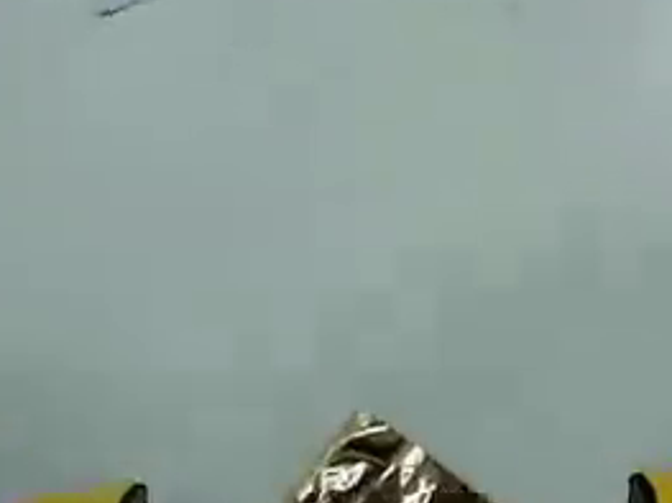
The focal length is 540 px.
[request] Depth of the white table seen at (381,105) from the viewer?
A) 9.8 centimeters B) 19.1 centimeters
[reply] B
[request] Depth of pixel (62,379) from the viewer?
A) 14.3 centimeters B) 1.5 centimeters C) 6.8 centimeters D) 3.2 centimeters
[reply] A
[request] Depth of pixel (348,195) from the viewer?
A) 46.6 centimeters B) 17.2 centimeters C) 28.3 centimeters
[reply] B
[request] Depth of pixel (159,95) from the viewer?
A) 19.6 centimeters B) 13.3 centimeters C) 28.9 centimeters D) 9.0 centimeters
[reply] A
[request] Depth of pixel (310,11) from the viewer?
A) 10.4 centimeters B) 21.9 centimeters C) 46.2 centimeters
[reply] B
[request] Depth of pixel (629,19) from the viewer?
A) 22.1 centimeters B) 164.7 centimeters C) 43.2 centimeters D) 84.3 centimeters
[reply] A
